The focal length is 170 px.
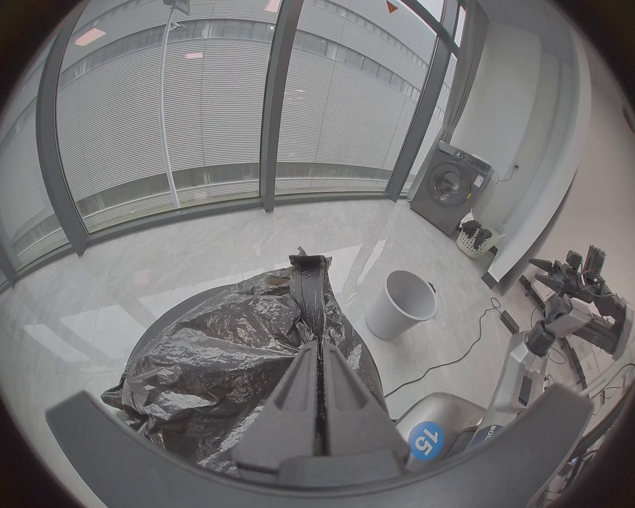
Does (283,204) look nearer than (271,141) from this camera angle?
No

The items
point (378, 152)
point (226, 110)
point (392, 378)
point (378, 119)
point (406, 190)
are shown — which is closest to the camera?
point (392, 378)

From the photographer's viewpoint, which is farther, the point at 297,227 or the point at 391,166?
the point at 391,166

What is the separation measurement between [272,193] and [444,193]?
5.646 feet

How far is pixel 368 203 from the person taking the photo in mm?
1681

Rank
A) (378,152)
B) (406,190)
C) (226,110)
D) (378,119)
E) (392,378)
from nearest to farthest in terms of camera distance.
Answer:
1. (392,378)
2. (226,110)
3. (378,119)
4. (378,152)
5. (406,190)

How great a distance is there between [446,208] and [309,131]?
151.8 centimetres

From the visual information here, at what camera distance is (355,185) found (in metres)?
1.65

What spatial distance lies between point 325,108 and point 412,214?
1.41 meters

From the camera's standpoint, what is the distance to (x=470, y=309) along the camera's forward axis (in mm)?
877

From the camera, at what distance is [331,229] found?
1.21m

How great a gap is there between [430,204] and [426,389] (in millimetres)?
1768

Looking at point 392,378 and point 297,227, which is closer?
point 392,378

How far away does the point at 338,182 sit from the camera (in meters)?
1.52

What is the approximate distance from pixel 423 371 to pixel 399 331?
0.813ft

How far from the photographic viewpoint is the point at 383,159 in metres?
1.57

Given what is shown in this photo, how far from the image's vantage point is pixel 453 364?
60.1 centimetres

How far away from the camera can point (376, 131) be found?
4.241ft

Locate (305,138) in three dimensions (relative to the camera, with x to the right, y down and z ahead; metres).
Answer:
(-0.091, -0.838, 1.079)

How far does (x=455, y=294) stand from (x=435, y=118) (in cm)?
183.4

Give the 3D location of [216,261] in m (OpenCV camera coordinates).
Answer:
(-0.529, 0.035, 0.812)

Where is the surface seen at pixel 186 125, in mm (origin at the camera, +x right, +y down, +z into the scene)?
(-749, -733, 668)

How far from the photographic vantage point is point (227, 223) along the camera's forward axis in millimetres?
1057
